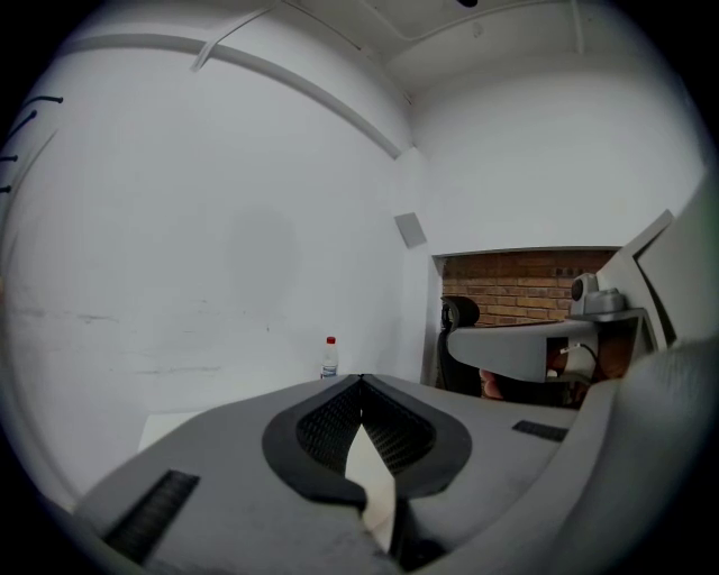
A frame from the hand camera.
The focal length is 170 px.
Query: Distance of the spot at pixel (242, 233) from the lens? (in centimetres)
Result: about 47.1 cm
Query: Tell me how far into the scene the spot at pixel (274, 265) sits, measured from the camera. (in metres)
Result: about 0.551 m
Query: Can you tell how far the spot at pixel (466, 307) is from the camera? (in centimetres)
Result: about 74.4 cm
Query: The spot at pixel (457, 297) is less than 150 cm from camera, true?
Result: yes
